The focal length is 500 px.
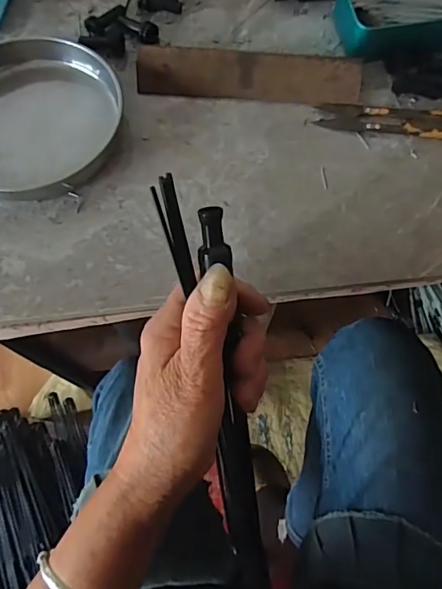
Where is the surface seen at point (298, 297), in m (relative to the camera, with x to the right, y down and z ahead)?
(0.058, 0.001, 0.366)

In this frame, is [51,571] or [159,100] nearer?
[51,571]

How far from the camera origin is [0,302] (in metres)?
0.349

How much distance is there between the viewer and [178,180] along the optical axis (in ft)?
1.252

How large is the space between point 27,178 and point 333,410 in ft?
1.262

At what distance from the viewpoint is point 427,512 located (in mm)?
472

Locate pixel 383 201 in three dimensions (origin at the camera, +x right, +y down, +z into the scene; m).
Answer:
(0.125, -0.072, 0.375)

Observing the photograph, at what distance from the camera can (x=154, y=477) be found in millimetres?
261

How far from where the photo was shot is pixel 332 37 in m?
0.433

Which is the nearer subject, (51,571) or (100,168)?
(51,571)

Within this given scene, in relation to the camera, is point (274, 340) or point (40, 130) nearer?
point (40, 130)

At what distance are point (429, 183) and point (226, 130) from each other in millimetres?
166

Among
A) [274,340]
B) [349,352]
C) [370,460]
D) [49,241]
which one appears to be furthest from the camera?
[274,340]

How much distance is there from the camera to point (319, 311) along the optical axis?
3.588 feet

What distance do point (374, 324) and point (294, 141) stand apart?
10.40 inches

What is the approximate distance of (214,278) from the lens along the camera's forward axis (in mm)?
252

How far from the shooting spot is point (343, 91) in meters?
0.399

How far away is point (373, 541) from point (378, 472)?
0.060m

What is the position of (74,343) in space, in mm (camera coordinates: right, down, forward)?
(-199, 65, 686)

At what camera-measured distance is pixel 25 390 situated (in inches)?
44.27

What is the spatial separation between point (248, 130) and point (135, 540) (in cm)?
29.9

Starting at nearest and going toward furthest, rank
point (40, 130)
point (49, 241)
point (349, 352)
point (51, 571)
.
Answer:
point (51, 571) → point (49, 241) → point (40, 130) → point (349, 352)

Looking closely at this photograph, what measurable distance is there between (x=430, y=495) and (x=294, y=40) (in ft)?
1.456
